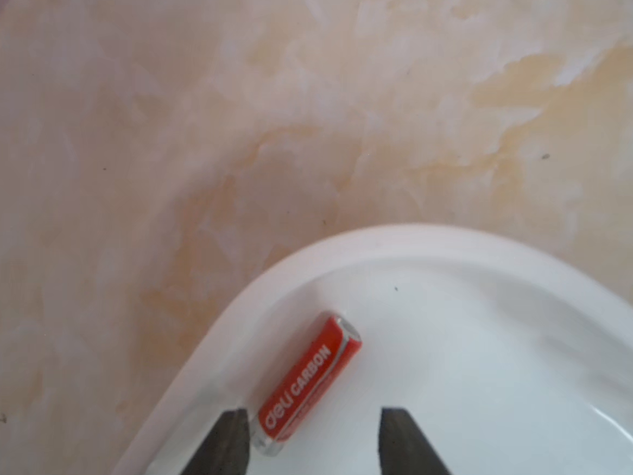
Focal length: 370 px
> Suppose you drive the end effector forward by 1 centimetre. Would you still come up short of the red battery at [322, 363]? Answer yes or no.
yes
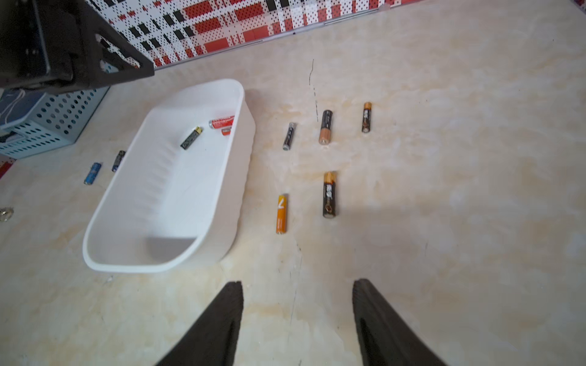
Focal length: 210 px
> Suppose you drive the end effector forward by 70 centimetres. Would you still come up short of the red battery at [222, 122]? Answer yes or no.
no
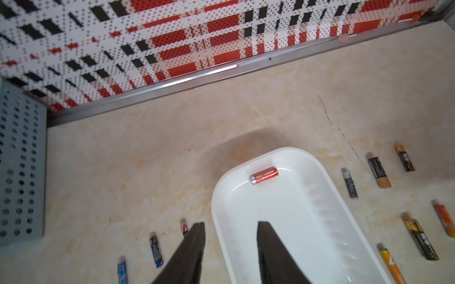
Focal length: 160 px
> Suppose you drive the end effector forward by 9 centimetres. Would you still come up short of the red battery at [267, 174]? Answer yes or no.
yes
